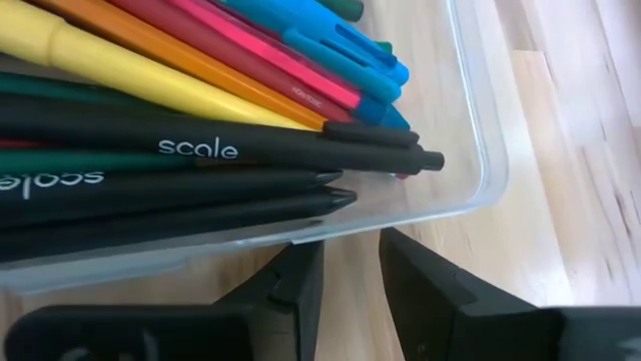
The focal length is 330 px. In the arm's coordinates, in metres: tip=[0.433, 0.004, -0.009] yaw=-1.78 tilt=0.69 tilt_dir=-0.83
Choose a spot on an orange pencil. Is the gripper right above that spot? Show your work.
Orange pencil: at (94, 14)
Where the gripper would land: (346, 237)
Gap right in the image: about -0.077 m
Gap up in the image: about 0.052 m
Image right, in the arm's axes = (cos(yaw), sin(yaw)) = (cos(-1.78), sin(-1.78)) = (-0.208, -0.978)
Image up, in the arm's axes = (-sin(yaw), cos(yaw)) = (0.978, -0.208)
Move = gap right * image right + gap up * image up = -0.077 * (-0.208, -0.978) + 0.052 * (0.978, -0.208) = (0.067, 0.064) m
Target = tip + move = (0.433, 0.004) + (0.067, 0.064) = (0.500, 0.068) m
Distance to move = sqrt(0.067^2 + 0.064^2) = 0.093 m
Lined up (within 0.02 m)? 0.093 >= 0.02, so no
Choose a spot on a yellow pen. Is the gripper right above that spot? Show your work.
Yellow pen: at (41, 39)
Where the gripper would land: (346, 237)
Gap right in the image: about -0.087 m
Gap up in the image: about 0.043 m
Image right, in the arm's axes = (cos(yaw), sin(yaw)) = (cos(-1.78), sin(-1.78)) = (-0.208, -0.978)
Image up, in the arm's axes = (-sin(yaw), cos(yaw)) = (0.978, -0.208)
Move = gap right * image right + gap up * image up = -0.087 * (-0.208, -0.978) + 0.043 * (0.978, -0.208) = (0.060, 0.076) m
Target = tip + move = (0.433, 0.004) + (0.060, 0.076) = (0.493, 0.080) m
Distance to move = sqrt(0.060^2 + 0.076^2) = 0.097 m
Lined up (within 0.02 m)? 0.097 >= 0.02, so no
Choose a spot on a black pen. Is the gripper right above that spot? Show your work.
Black pen: at (67, 237)
Where the gripper would land: (346, 237)
Gap right in the image: about -0.077 m
Gap up in the image: about -0.001 m
Image right, in the arm's axes = (cos(yaw), sin(yaw)) = (cos(-1.78), sin(-1.78)) = (-0.208, -0.978)
Image up, in the arm's axes = (-sin(yaw), cos(yaw)) = (0.978, -0.208)
Move = gap right * image right + gap up * image up = -0.077 * (-0.208, -0.978) + (-0.001) * (0.978, -0.208) = (0.015, 0.076) m
Target = tip + move = (0.433, 0.004) + (0.015, 0.076) = (0.448, 0.080) m
Distance to move = sqrt(0.015^2 + 0.076^2) = 0.077 m
Lined up (within 0.02 m)? 0.077 >= 0.02, so no
